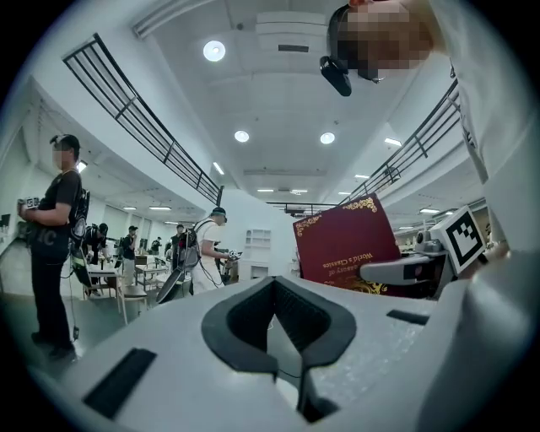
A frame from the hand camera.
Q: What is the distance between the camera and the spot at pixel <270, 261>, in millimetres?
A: Roughly 4374 mm
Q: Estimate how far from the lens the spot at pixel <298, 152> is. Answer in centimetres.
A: Roughly 568.3 cm
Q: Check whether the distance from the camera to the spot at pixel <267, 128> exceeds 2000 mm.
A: Yes
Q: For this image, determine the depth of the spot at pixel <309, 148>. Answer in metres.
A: Roughly 5.399 m
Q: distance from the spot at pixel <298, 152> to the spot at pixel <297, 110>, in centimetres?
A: Roughly 212.9 cm
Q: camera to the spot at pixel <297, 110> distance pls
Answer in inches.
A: Roughly 146.1 in
